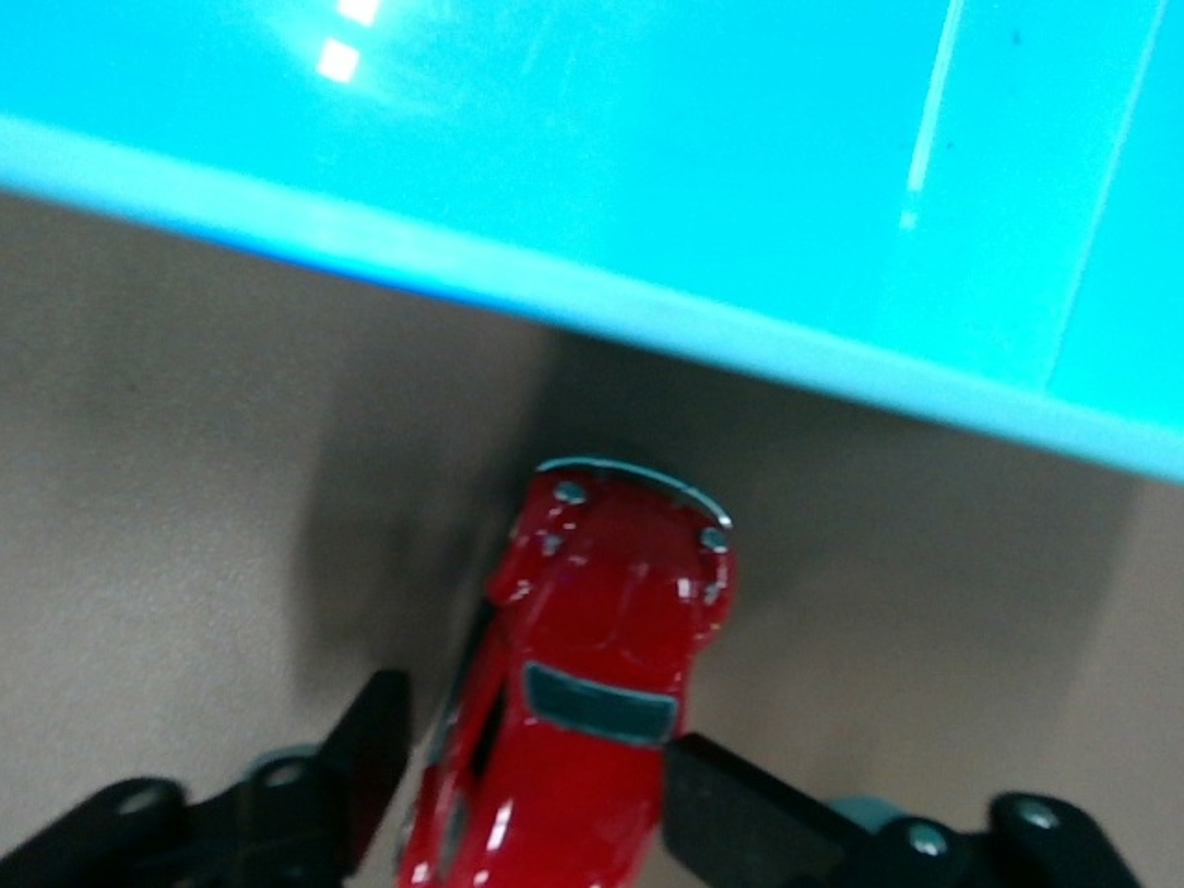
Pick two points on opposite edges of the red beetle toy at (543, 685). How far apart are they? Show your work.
True size ≈ 4.5 cm
Opposite edges: (467, 660), (681, 730)
Size in the image = sqrt((681 - 467)^2 + (730 - 660)^2) = 225 px
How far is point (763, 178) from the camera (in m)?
0.154
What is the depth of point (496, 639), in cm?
13.6
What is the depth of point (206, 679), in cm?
14.6
